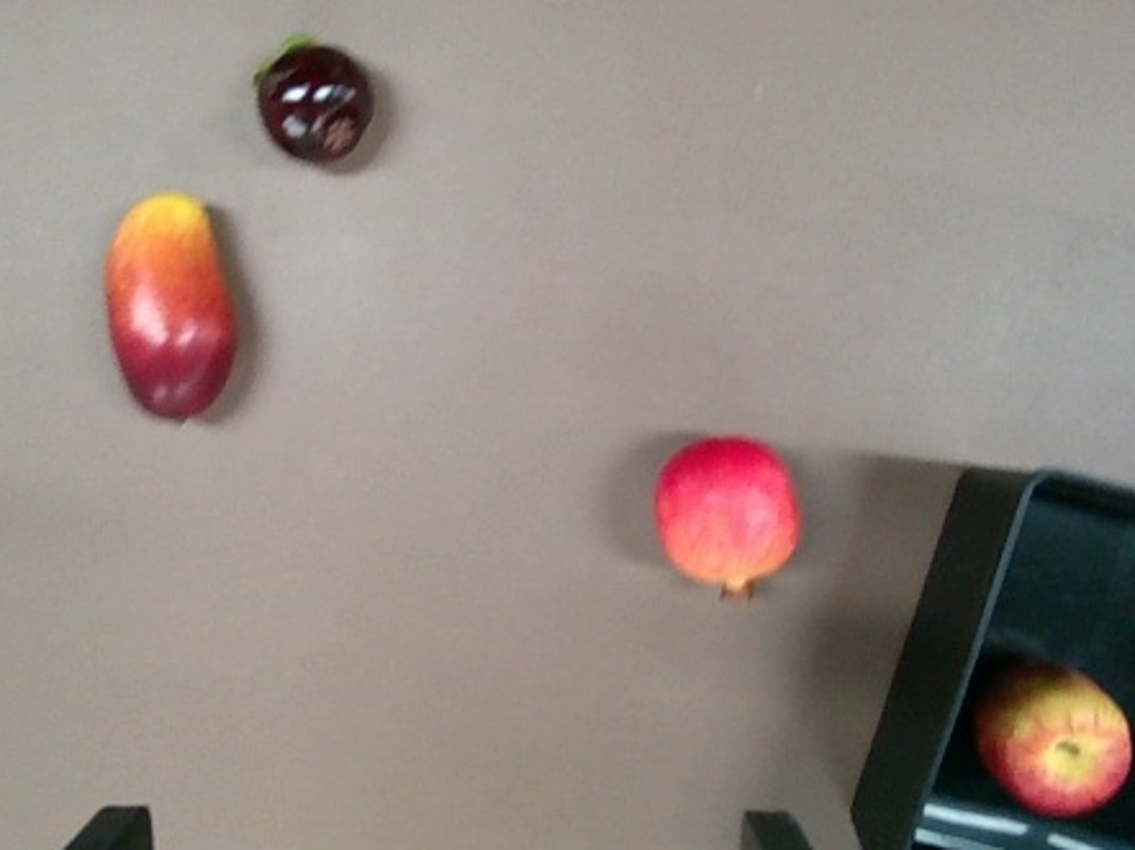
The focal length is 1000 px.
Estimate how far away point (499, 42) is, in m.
0.541
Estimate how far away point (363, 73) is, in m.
0.514
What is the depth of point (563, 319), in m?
0.558
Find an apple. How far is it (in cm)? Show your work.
Location: (1054, 738)
Edge pixels: (1004, 789), (1102, 690)
Apparent span = sqrt((1102 - 1004)^2 + (789 - 690)^2) = 139 px
Actual span: about 7.1 cm
Distance = focal length * actual span / apparent span = 1000 * 7.1 / 139 = 51.1 cm
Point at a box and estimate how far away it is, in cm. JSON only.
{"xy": [938, 681], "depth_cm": 50.4}
